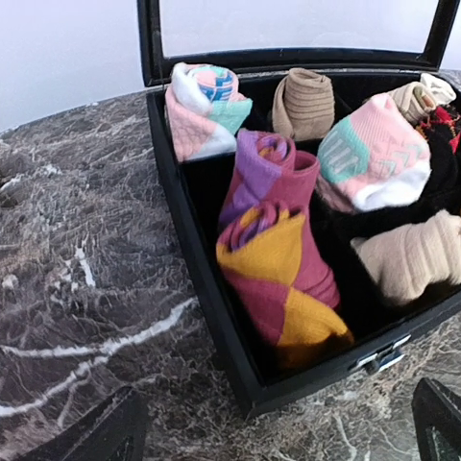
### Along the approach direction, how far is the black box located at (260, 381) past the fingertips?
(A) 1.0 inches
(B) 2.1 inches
A

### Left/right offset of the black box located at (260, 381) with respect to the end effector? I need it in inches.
left by 0.3 inches

